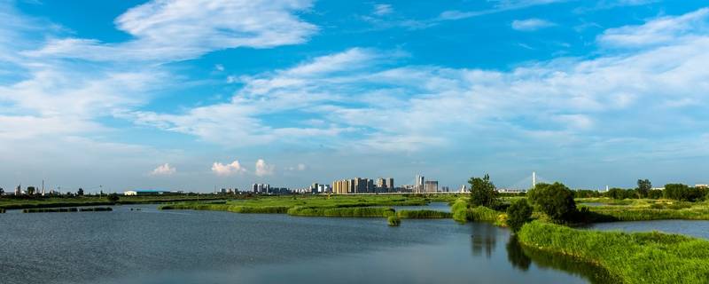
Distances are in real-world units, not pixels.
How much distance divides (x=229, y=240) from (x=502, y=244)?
24.6 meters

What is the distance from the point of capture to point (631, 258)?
27156mm

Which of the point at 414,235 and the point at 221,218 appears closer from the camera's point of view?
the point at 414,235

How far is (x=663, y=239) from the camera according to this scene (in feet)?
116

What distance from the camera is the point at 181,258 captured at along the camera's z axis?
1396 inches

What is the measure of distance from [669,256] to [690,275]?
11.7ft

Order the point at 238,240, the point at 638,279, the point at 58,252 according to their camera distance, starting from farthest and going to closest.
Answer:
the point at 238,240 > the point at 58,252 > the point at 638,279

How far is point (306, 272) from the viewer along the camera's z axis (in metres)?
30.0

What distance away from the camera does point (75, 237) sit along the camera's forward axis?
1951 inches

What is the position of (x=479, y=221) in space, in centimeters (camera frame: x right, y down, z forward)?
(1694, 1079, 6938)

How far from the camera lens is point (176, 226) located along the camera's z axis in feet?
206

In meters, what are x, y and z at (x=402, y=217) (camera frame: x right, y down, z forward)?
(7.13, 11.18, 75.25)

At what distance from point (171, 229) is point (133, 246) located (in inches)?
653

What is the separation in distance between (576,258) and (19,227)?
198 ft

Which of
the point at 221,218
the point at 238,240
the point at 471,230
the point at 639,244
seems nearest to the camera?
the point at 639,244

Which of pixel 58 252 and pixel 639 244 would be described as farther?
pixel 58 252

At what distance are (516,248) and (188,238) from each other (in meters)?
30.1

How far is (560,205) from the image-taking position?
5938 cm

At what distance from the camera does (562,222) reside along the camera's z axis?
5922cm

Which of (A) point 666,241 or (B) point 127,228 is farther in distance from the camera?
(B) point 127,228

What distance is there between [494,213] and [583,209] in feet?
38.7

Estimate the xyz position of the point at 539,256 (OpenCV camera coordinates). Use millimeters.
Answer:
(13490, 8379, 37219)

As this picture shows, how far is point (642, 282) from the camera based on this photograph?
2436cm
